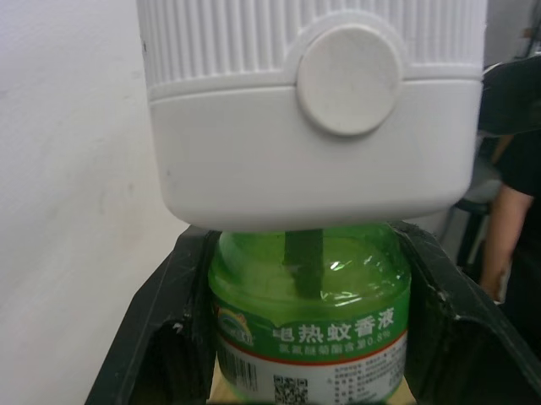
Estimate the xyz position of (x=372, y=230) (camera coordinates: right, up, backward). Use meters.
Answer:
(0.021, -0.006, -0.067)

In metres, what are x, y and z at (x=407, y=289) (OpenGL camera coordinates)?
(0.026, -0.017, -0.063)

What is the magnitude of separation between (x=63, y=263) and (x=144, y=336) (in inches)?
6.88

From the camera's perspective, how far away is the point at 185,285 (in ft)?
0.206

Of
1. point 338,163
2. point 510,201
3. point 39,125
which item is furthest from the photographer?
point 510,201

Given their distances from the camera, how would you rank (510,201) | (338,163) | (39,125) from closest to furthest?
(338,163)
(39,125)
(510,201)

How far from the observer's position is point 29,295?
180mm

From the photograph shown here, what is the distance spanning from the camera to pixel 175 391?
0.060 metres

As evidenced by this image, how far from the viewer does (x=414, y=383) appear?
2.65 inches

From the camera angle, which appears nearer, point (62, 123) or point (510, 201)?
point (62, 123)

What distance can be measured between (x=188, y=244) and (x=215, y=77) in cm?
3.7

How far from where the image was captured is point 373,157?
0.051 metres

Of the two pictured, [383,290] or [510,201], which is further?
[510,201]

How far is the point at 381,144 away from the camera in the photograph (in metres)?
0.051

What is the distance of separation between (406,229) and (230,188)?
46 millimetres

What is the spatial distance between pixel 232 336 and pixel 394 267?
0.109 feet

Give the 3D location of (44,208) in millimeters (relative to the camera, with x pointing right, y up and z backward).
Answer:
(-121, -5, -181)

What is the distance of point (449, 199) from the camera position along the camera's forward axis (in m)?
0.054

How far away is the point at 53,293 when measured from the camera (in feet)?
0.637

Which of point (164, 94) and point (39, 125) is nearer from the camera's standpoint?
point (164, 94)

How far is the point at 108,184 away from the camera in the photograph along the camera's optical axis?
22.3 cm
